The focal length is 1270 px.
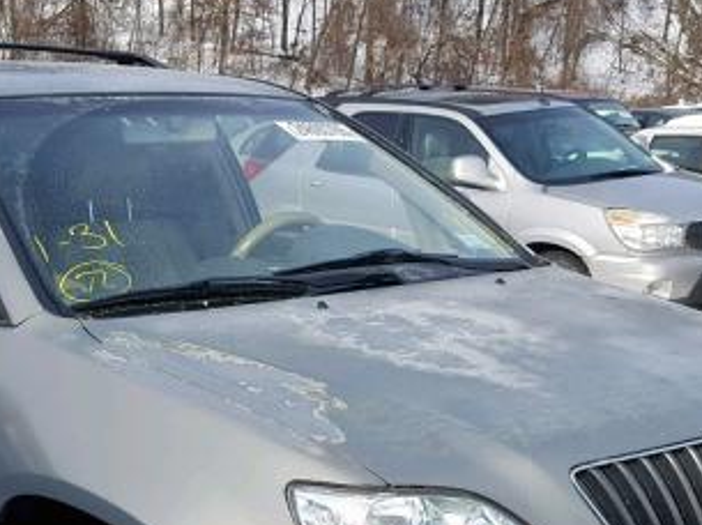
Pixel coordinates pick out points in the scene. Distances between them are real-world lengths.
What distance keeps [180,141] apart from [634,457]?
173 centimetres

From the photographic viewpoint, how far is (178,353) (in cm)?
272

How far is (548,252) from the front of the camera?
958 cm

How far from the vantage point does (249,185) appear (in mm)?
3729

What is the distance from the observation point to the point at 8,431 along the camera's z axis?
9.06 ft

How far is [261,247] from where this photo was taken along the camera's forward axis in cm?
343

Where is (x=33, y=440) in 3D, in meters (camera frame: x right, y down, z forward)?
(-0.69, 0.39, 2.70)

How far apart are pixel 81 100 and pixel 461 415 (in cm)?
164

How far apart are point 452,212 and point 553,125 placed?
655 centimetres

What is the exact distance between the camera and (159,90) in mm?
3835

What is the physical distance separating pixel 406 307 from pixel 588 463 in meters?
0.85

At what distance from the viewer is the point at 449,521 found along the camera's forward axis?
7.64ft

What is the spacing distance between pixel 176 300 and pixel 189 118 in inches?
35.3

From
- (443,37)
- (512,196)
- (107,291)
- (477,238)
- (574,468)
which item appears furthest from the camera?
(443,37)

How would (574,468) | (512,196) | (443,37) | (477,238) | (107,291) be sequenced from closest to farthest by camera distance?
(574,468), (107,291), (477,238), (512,196), (443,37)

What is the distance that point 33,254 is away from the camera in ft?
9.93

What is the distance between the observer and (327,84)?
36024mm

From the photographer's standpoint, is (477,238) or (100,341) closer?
(100,341)

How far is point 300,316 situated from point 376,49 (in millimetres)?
34917

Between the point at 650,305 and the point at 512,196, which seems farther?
the point at 512,196

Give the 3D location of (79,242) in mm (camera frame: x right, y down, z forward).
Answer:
(-677, -50, 3140)

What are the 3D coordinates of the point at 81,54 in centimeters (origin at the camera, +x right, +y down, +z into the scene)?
(-105, -81, 494)
